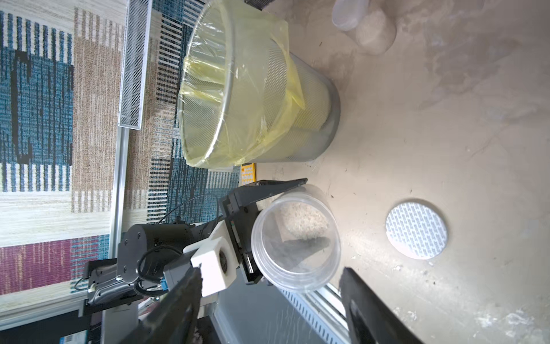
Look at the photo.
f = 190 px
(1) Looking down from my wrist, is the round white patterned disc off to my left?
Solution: no
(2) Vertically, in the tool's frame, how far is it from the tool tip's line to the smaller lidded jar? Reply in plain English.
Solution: Move 13.6 cm up.
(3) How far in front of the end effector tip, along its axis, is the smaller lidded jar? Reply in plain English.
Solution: Looks like 32.4 cm.
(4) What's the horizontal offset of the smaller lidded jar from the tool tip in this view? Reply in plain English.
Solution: About 16.4 cm right, I think.
